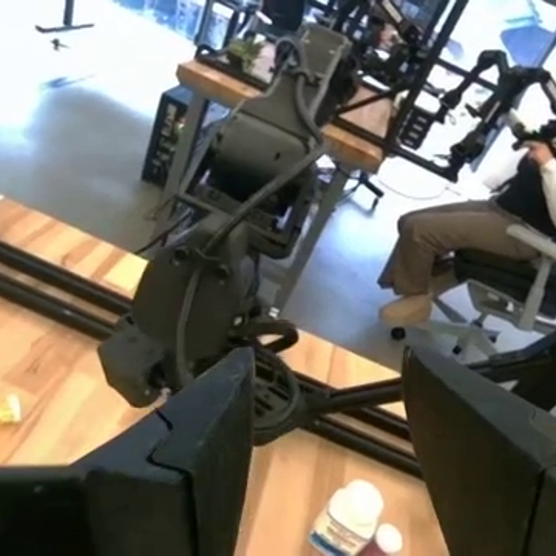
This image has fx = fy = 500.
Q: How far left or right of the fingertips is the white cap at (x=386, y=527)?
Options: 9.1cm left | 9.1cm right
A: 9.1cm right
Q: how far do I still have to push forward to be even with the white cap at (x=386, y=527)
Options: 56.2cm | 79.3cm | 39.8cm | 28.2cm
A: 28.2cm
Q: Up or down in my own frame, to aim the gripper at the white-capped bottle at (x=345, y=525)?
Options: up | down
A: down
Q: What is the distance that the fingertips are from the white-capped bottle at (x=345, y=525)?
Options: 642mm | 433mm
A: 433mm
